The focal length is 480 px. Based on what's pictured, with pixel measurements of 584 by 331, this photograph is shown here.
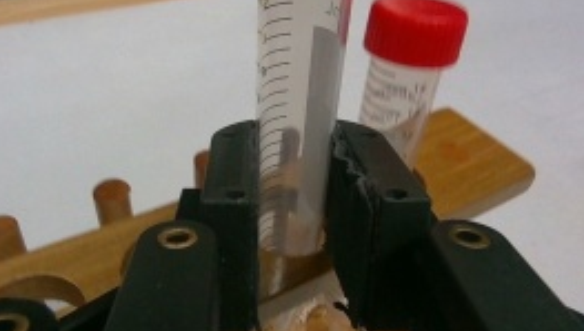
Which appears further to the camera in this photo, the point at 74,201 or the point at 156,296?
the point at 74,201

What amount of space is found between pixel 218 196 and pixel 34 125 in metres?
0.23

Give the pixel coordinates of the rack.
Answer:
(465,156)

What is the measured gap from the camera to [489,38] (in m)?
0.40

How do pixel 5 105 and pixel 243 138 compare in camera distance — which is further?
pixel 5 105

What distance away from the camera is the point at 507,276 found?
0.214ft

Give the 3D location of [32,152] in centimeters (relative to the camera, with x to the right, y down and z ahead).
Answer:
(-13.6, -0.7, 24.0)

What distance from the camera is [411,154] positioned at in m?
0.11

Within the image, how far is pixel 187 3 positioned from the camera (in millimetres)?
389

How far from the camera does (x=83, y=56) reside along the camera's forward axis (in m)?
0.31

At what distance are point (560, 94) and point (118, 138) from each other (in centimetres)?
29.6

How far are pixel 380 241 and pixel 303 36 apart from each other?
33 mm

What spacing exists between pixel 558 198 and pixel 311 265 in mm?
216

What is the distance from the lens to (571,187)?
27.5 cm

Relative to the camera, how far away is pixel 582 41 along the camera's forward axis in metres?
0.42

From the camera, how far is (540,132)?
1.022ft

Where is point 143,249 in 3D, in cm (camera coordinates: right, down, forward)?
(-2.1, 1.2, 6.5)

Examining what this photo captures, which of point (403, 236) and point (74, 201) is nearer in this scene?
point (403, 236)
